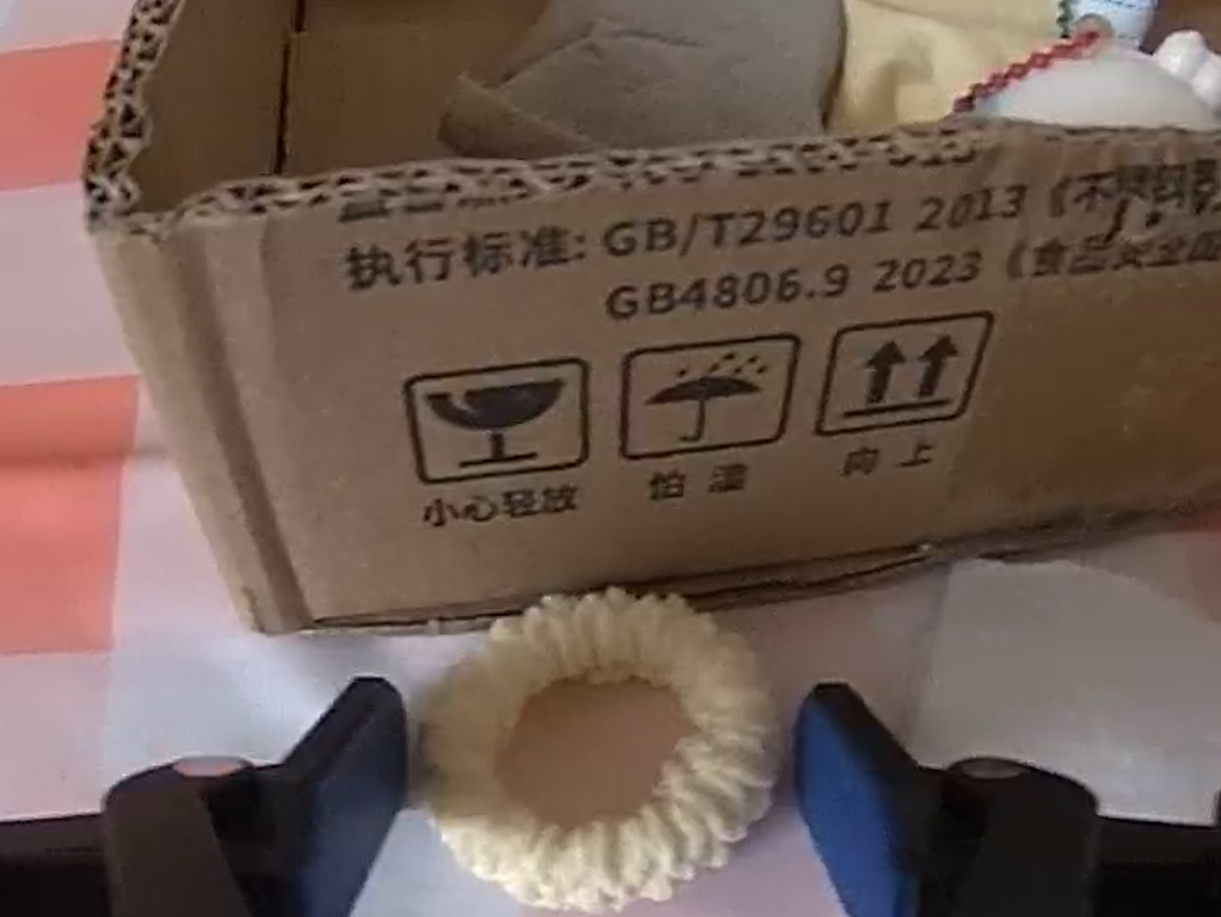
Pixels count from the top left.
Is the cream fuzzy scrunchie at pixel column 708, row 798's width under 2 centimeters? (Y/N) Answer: N.
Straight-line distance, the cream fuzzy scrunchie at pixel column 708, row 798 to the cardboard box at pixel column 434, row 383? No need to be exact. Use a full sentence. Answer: Going straight from the cream fuzzy scrunchie at pixel column 708, row 798 to the cardboard box at pixel column 434, row 383 covers 6 centimeters.
